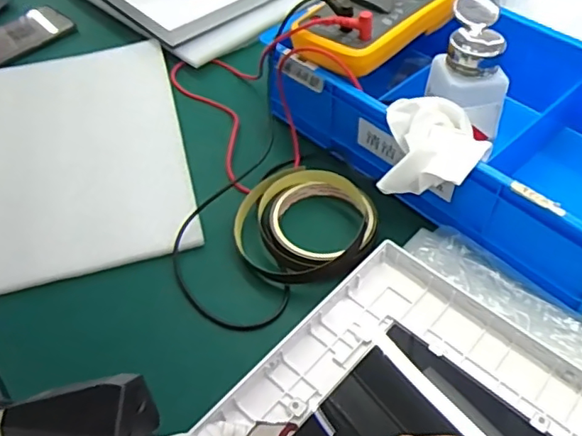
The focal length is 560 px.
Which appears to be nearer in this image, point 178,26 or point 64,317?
point 64,317

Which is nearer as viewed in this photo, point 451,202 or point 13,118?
point 451,202

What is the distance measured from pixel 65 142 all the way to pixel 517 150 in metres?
0.430

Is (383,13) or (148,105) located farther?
(148,105)

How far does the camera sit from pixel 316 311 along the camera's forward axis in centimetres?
39.3

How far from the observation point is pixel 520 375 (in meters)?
0.370

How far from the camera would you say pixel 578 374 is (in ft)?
1.174

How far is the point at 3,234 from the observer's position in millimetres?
466

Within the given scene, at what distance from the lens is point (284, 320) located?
0.421 m

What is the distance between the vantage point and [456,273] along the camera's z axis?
42.4 centimetres

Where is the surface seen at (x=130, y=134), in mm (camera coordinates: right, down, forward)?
(-158, -83, 550)

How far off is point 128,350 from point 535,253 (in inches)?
12.17

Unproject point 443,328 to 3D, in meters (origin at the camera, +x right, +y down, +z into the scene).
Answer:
(0.107, 0.077, 0.391)

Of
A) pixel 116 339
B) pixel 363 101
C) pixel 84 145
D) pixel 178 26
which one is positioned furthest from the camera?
pixel 178 26

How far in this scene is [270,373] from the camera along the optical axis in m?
0.375

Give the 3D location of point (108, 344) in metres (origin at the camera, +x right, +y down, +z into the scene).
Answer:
(-0.137, 0.095, 0.422)

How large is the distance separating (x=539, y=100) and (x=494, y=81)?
0.122 metres

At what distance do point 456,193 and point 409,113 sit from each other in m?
0.076

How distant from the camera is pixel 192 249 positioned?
460 millimetres

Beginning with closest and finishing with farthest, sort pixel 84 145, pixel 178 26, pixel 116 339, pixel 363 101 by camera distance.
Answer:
pixel 116 339 → pixel 363 101 → pixel 84 145 → pixel 178 26

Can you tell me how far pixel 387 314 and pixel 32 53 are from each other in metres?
0.516

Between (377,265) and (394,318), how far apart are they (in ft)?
0.155

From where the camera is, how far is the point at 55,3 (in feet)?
2.393
